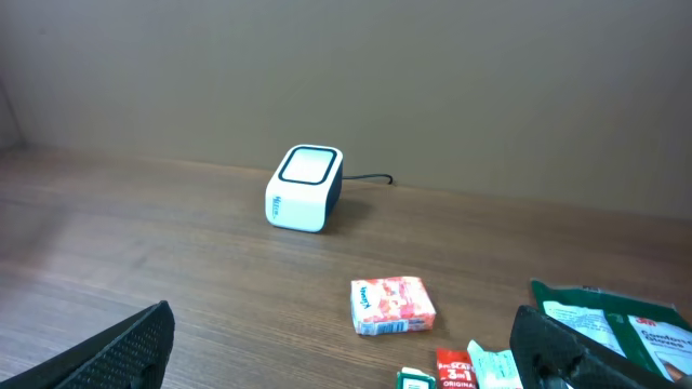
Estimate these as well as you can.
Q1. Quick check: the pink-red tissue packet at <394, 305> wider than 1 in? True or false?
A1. true

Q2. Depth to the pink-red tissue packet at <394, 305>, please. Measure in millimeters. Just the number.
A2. 329

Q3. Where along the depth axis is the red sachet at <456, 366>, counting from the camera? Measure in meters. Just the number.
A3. 0.290

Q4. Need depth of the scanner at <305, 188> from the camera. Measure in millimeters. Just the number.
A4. 482

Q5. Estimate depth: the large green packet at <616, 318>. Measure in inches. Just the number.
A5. 13.0

